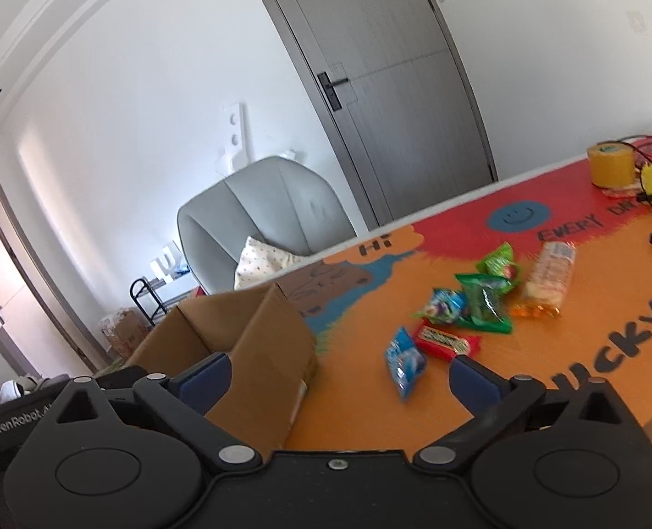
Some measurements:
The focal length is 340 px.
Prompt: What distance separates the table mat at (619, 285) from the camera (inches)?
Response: 9.2 inches

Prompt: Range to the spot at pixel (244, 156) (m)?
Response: 1.798 metres

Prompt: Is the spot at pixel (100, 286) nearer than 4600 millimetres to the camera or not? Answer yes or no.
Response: yes

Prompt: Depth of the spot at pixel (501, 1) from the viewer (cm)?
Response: 87.1 centimetres

